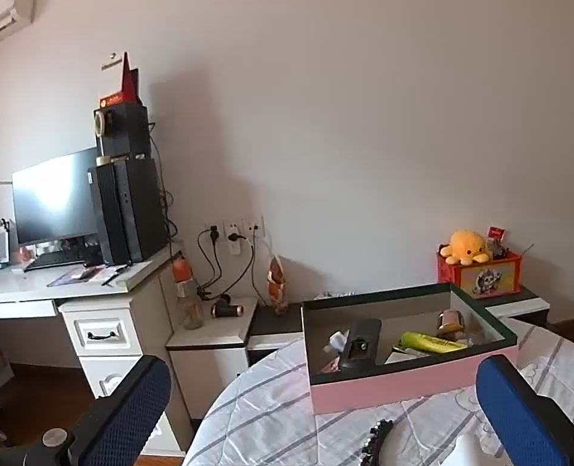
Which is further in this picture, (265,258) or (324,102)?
(265,258)

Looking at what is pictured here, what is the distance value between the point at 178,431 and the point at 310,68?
4.972 feet

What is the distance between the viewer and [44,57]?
146.2 cm

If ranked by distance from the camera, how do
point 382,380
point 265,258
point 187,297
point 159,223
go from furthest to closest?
point 265,258 > point 159,223 > point 187,297 > point 382,380

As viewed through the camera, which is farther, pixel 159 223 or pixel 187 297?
pixel 159 223

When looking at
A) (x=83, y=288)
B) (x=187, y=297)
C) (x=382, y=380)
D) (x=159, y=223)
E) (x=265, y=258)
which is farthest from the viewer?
(x=265, y=258)

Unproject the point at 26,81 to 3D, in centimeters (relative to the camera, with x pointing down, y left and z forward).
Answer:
(-81.3, 140.0, 148.6)

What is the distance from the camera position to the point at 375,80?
1.417 m

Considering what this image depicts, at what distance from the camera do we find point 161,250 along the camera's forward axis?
141.5 centimetres

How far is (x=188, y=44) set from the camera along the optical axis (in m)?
1.430

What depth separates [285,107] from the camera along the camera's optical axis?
1.455 meters

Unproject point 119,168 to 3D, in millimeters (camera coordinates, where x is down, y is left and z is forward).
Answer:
(-228, 586, 1187)

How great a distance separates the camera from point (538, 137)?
1404 millimetres

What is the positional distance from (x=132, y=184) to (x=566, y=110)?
6.445ft

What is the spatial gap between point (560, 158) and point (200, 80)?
1.705 meters

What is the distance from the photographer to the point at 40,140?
1532mm

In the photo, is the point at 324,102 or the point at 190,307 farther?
the point at 324,102

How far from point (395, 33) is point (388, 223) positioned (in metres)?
0.836

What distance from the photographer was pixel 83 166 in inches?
54.47

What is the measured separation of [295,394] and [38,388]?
201.1cm

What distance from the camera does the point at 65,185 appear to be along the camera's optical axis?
4.585 ft

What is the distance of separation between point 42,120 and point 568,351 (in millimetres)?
2130

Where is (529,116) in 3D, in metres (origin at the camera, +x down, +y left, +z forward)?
(-0.560, -1.110, 1.392)
